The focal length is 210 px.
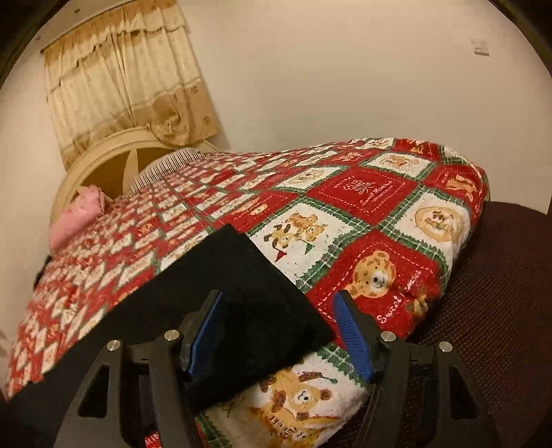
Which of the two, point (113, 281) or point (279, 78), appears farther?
point (279, 78)

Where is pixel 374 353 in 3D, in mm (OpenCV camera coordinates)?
(37, 45, 67)

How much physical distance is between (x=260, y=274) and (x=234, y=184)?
442mm

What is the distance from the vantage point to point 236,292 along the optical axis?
5.17 inches

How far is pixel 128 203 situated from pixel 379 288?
123.8 centimetres

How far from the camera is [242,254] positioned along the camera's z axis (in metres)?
0.15

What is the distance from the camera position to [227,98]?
1631mm

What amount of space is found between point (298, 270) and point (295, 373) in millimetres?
68

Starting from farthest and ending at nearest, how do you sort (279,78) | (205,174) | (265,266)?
(279,78), (205,174), (265,266)

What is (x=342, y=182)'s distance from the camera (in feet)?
0.73

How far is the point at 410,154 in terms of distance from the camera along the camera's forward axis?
0.25 meters

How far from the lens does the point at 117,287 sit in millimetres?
246

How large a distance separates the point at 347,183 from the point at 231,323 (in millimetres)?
179

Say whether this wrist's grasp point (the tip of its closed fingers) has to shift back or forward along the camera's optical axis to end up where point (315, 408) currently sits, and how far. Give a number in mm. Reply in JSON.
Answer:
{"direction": "back", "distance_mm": 46}

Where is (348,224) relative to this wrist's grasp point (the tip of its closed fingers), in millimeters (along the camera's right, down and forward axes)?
(54, -46, 32)

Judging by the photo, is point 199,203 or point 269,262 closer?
point 269,262

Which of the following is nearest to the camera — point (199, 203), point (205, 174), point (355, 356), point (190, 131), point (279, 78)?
point (355, 356)

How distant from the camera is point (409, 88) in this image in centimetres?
69.0

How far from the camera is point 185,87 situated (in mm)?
1381

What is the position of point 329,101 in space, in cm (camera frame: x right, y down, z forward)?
(33.0, -88.0, 114.3)

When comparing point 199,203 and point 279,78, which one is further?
point 279,78

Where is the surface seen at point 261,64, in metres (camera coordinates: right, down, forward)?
(-0.142, -1.412, 1.309)

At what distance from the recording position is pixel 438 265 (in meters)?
0.12

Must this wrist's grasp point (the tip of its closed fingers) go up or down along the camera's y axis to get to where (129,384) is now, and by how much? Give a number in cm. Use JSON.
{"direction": "down", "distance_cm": 2.1}

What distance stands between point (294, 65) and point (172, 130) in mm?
1104

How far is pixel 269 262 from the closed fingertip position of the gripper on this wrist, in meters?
0.03

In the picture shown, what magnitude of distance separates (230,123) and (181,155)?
661 mm
